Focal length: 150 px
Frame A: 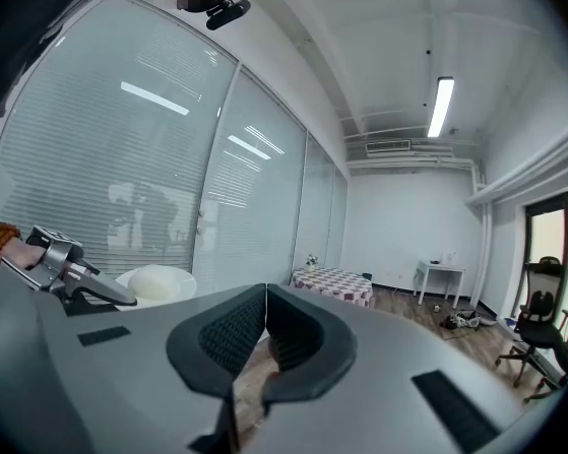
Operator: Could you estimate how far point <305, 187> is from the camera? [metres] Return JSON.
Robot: {"result_m": 1.80}
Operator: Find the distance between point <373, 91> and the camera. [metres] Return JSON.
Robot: {"result_m": 1.86}
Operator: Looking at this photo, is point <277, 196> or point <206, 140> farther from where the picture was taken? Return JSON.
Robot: {"result": "point <277, 196>"}
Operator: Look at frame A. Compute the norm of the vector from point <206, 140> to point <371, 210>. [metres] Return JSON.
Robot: {"result_m": 3.71}
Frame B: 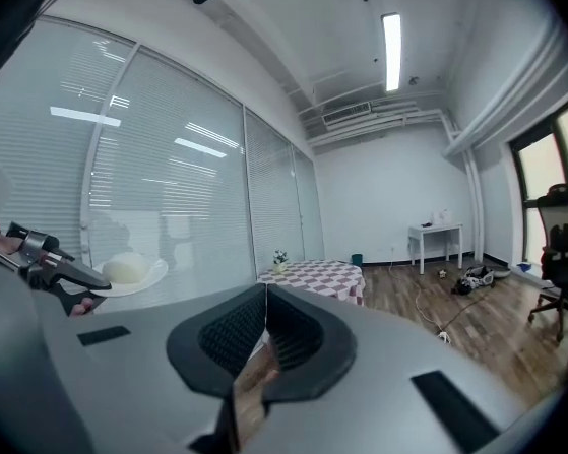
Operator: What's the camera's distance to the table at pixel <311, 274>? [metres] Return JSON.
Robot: {"result_m": 1.20}
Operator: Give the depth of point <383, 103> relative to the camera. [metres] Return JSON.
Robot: {"result_m": 2.21}
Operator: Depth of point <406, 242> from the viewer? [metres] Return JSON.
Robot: {"result_m": 2.75}
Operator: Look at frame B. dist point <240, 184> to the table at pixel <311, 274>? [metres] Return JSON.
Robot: {"result_m": 0.95}
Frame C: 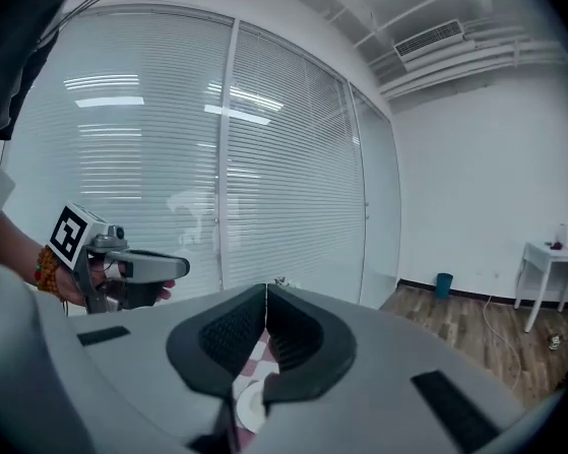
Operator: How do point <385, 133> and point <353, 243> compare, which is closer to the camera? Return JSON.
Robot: {"result": "point <353, 243>"}
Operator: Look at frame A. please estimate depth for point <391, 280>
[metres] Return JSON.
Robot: {"result_m": 3.14}
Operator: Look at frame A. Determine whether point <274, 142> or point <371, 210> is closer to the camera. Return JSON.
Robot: {"result": "point <274, 142>"}
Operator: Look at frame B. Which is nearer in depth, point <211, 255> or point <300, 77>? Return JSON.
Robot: {"result": "point <211, 255>"}
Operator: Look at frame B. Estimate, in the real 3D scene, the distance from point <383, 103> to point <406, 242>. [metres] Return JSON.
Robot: {"result_m": 2.81}
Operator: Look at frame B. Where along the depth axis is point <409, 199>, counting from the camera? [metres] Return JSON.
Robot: {"result_m": 2.65}
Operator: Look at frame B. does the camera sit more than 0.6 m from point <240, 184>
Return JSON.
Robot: {"result": true}
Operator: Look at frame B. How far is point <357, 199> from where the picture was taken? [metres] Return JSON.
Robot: {"result_m": 3.13}
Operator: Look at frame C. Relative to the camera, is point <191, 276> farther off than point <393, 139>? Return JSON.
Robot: {"result": false}
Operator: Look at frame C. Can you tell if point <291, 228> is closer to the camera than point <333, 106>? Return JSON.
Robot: {"result": true}
